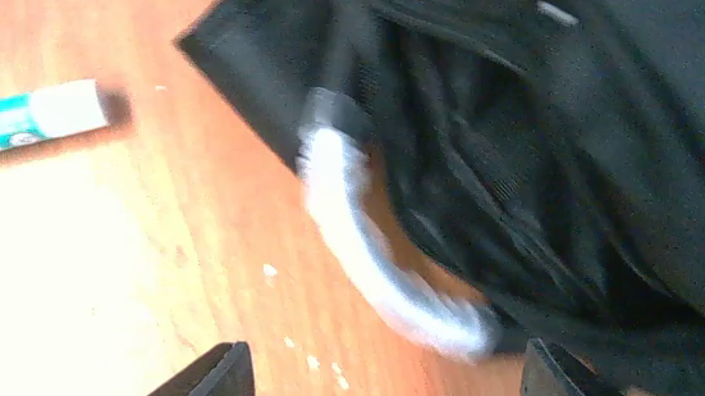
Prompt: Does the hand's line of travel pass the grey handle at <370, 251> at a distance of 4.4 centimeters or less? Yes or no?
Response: Yes.

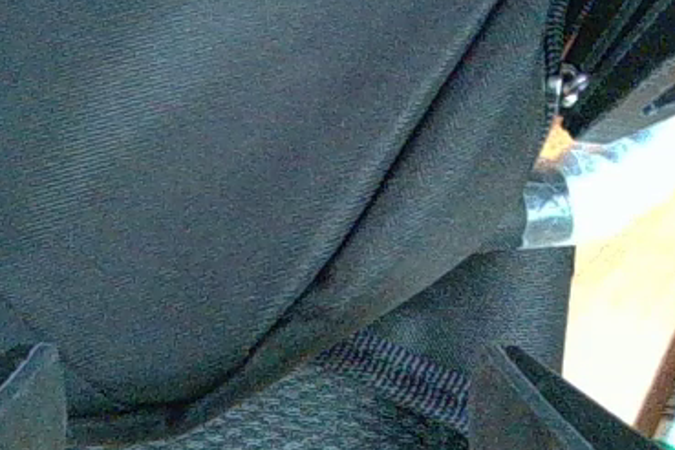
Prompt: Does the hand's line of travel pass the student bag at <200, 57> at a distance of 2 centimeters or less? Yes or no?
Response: No.

